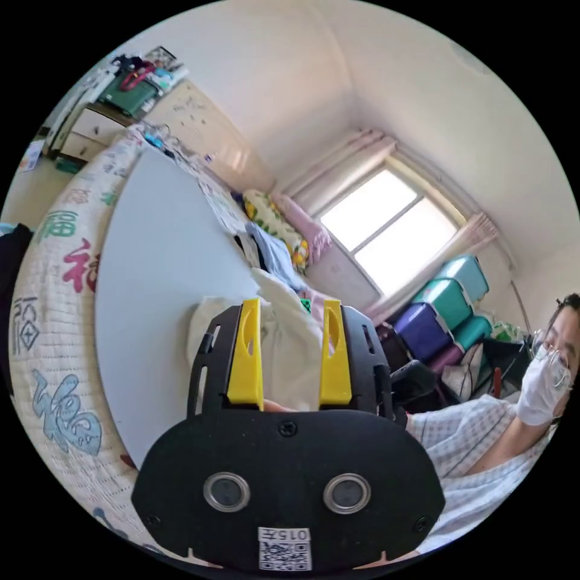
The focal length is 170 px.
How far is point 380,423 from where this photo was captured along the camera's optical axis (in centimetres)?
4.4

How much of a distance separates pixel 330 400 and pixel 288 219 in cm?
166.2

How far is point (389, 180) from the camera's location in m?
1.797

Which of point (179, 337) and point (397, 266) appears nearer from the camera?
point (179, 337)

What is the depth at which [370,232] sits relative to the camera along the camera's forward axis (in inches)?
72.76

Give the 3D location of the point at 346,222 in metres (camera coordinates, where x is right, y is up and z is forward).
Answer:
(0.688, 0.934, 1.976)

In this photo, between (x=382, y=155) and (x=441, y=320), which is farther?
(x=382, y=155)

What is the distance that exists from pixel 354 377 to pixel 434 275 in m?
1.785

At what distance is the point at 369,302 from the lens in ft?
5.396

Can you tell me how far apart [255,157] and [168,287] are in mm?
2181

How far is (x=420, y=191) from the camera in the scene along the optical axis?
160.9cm

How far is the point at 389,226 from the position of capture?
5.776 feet

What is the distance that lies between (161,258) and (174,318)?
12.7 centimetres

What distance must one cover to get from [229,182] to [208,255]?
1.904 metres

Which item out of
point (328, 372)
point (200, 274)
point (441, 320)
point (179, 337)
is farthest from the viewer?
point (441, 320)

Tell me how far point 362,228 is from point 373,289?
0.793 m

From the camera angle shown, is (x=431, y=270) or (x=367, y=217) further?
(x=367, y=217)

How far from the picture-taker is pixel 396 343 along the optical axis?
1023 mm

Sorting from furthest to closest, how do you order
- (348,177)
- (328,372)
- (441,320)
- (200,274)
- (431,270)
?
1. (348,177)
2. (431,270)
3. (441,320)
4. (200,274)
5. (328,372)

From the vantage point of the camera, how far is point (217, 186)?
129.5cm

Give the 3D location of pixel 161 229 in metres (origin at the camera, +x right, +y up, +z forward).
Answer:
(-0.289, 0.147, 0.292)

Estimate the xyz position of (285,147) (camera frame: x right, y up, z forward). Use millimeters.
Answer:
(-87, 1907, 1696)

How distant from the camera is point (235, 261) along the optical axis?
20.77 inches
